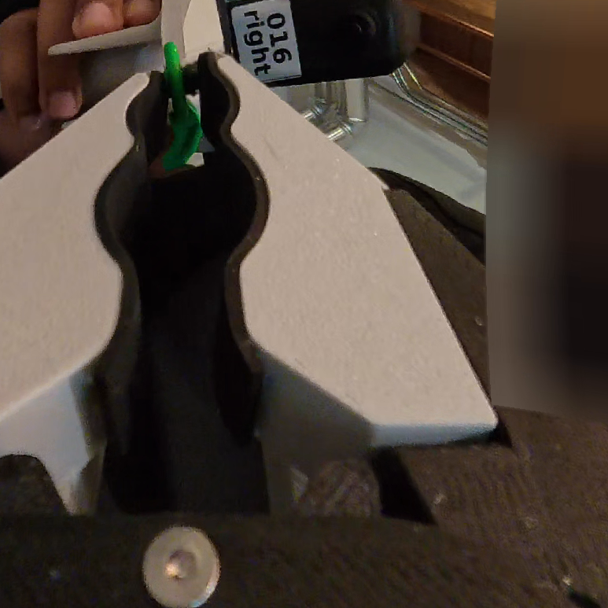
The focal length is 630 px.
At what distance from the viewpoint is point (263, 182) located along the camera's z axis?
0.097 m

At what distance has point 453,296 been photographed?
86 millimetres

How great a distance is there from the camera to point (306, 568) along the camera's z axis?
0.191ft

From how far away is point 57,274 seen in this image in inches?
3.11

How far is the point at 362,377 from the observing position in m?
0.076

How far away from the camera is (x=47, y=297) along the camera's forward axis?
3.01 inches
